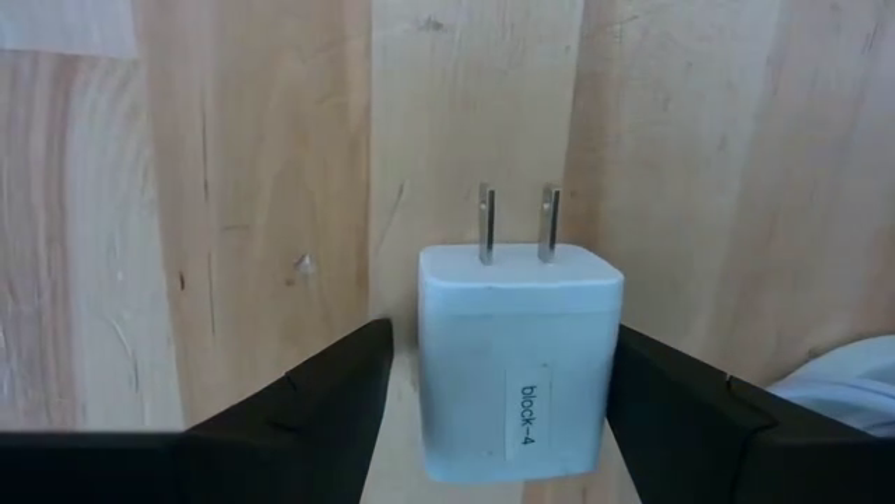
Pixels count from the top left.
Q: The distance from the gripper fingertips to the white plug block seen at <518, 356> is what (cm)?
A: 3.2 centimeters
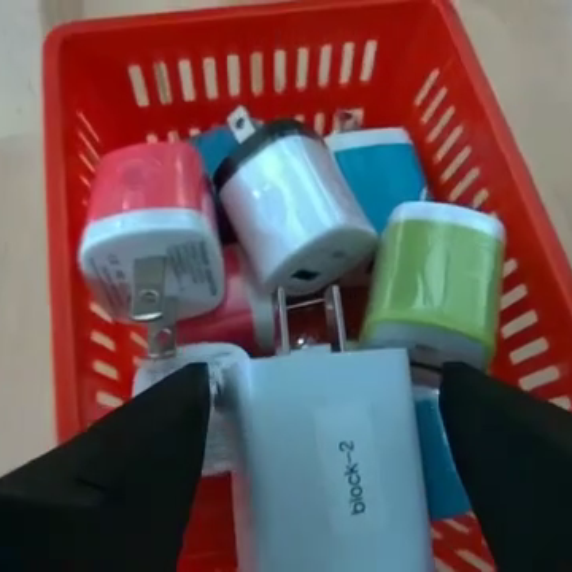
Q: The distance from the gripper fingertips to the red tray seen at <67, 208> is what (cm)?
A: 6.7 centimeters
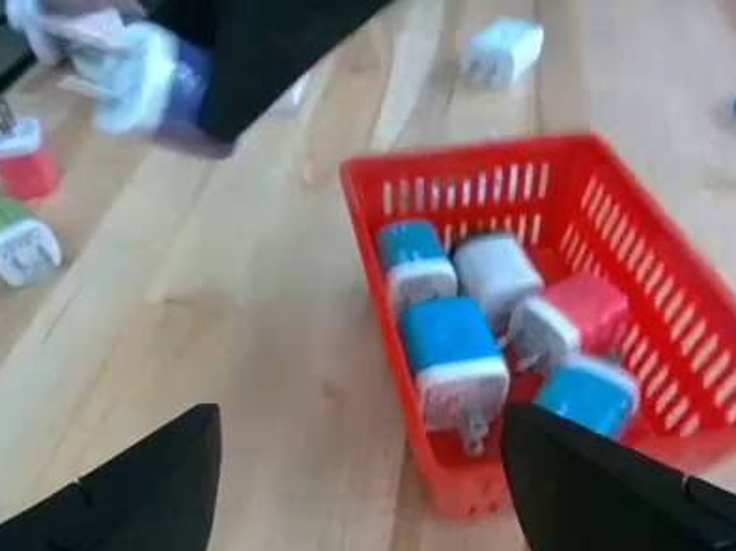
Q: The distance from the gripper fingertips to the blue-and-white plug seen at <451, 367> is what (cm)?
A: 10.9 centimeters
